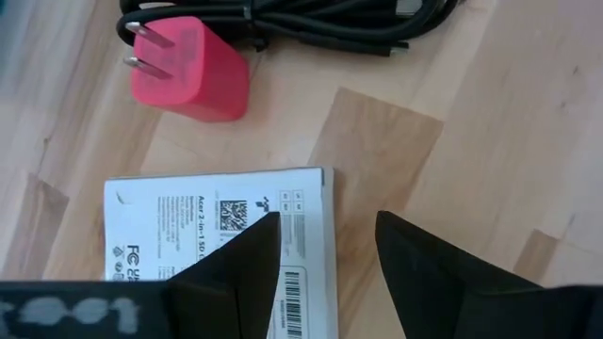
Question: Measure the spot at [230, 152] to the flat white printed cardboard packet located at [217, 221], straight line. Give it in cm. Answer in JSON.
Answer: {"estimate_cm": 3.4}

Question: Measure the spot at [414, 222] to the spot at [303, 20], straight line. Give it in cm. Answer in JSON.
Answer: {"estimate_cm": 9.1}

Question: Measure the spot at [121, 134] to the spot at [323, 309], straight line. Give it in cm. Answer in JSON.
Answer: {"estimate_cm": 13.8}

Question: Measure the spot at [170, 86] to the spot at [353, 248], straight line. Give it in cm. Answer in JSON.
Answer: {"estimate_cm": 9.6}

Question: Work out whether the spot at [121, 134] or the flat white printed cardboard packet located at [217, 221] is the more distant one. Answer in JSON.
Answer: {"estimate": "spot at [121, 134]"}

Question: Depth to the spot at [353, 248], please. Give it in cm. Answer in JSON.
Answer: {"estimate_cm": 12.5}

